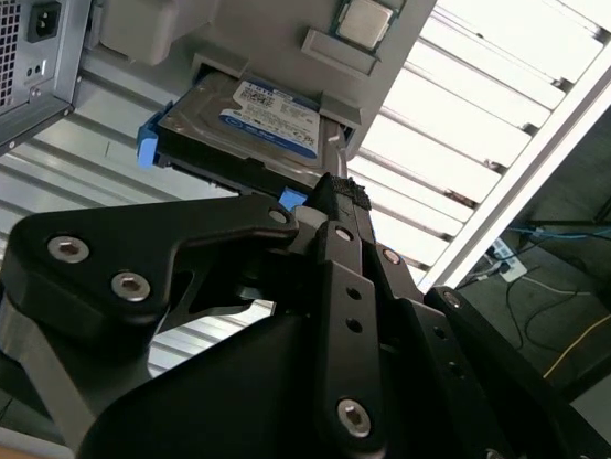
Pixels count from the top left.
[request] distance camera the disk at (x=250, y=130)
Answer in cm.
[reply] 24.3 cm
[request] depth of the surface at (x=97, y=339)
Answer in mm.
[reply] 68 mm
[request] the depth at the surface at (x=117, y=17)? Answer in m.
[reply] 0.192 m
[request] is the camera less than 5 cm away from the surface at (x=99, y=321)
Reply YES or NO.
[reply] NO
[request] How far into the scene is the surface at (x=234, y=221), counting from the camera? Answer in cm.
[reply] 10.2 cm
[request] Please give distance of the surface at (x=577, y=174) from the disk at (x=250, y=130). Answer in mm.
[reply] 1294 mm
